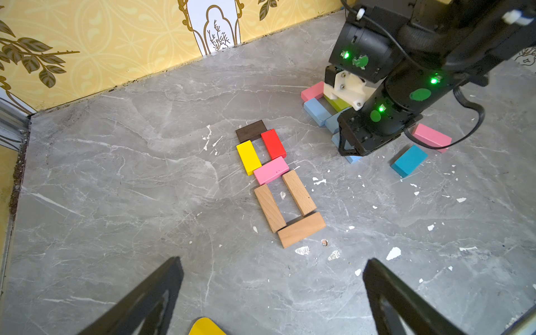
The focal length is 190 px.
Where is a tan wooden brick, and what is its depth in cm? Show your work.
Location: (298, 191)
Edges: (287, 172), (310, 212)
Apparent span = √((310 - 287)² + (212 - 172)²) = 46 px
Real span ≈ 7.4 cm
Distance = focal length · real span / apparent span = 190 · 7.4 / 46 = 30.6 cm
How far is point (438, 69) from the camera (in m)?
0.161
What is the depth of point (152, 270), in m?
0.289
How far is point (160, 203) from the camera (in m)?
0.336
